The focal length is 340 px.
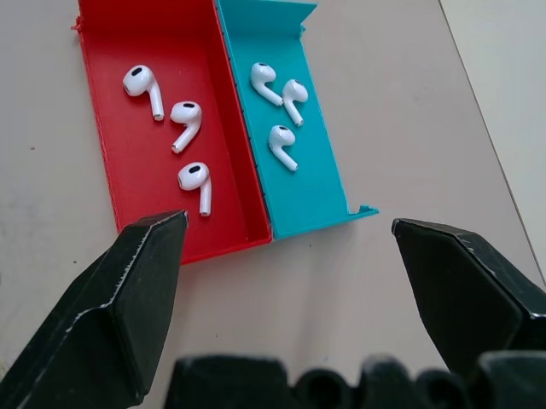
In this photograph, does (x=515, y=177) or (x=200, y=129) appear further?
(x=515, y=177)

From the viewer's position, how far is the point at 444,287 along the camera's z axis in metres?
0.079

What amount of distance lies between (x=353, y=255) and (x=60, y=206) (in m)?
0.179

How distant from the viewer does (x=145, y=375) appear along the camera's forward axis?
0.067 metres

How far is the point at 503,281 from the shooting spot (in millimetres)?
63

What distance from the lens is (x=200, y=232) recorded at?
0.195 metres

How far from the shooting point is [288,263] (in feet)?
0.699

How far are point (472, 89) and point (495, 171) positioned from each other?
0.275 feet

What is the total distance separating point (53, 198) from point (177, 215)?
0.377ft

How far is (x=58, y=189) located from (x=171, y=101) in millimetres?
81

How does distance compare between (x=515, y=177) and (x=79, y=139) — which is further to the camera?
(x=515, y=177)

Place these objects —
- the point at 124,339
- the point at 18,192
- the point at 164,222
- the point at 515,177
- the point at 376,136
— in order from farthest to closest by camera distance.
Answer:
1. the point at 515,177
2. the point at 376,136
3. the point at 18,192
4. the point at 164,222
5. the point at 124,339

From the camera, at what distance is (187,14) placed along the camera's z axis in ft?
0.657

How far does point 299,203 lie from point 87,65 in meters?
0.149

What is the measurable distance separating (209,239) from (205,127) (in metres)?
0.070

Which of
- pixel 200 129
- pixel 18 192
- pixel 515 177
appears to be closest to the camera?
pixel 18 192

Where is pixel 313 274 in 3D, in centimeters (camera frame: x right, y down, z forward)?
(2.9, 4.6, 21.7)

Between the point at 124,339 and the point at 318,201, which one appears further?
the point at 318,201

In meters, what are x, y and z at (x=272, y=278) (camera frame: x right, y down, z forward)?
(0.002, 0.046, 0.207)

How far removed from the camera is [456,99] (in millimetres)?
316

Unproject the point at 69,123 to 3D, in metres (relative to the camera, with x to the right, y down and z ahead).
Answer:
(-0.110, -0.044, 0.184)

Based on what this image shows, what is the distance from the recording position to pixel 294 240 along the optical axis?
0.716 feet

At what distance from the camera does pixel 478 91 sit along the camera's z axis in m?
0.329
